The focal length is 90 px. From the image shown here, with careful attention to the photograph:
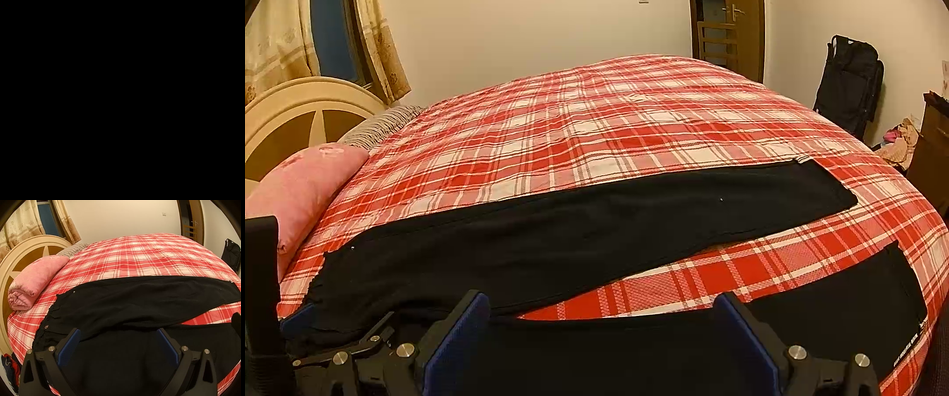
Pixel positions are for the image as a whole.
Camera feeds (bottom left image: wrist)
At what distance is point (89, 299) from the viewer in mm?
253

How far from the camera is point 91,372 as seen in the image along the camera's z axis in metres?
0.136

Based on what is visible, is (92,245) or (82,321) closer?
(82,321)

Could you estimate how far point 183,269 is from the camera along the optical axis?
0.296 m

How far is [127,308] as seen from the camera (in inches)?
8.64

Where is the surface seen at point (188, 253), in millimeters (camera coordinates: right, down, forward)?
(447, -310, 389)

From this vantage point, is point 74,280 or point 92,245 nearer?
point 74,280

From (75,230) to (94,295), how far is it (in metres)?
1.742

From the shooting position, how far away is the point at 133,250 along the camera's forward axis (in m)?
0.541

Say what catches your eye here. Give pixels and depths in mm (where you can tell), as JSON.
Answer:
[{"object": "rolled pink quilt", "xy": [33, 284]}, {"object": "red plaid bed", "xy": [135, 260], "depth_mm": 423}, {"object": "cream headboard", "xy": [22, 252]}]

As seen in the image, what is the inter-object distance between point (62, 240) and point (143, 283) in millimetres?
1560

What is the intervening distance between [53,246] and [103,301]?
4.486ft

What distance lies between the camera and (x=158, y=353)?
0.146m

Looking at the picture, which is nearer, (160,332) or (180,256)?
(160,332)

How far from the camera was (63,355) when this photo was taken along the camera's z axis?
64 millimetres

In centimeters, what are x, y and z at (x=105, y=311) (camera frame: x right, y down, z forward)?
(-2.8, 2.1, 21.6)

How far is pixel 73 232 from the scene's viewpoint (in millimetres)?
1168

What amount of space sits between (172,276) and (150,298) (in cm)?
14.6
